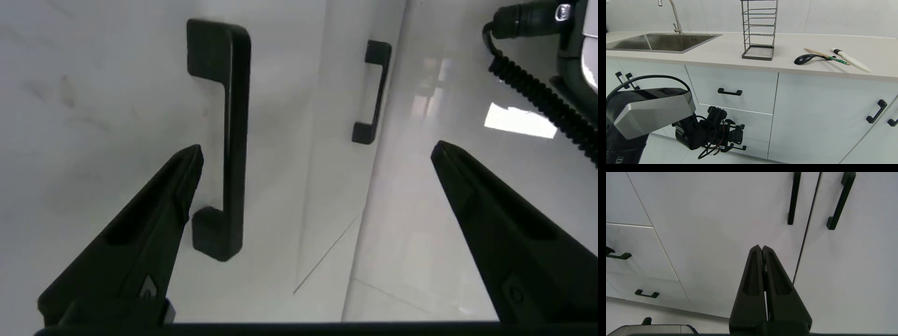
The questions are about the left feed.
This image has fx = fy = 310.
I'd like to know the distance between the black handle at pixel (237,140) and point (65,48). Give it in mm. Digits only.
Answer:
61
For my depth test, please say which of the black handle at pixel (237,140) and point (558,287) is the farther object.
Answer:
black handle at pixel (237,140)
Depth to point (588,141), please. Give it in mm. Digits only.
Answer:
311
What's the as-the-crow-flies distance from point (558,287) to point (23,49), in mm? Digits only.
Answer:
135
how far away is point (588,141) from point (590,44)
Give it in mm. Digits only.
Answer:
150
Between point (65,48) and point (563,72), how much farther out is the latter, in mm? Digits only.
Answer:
150
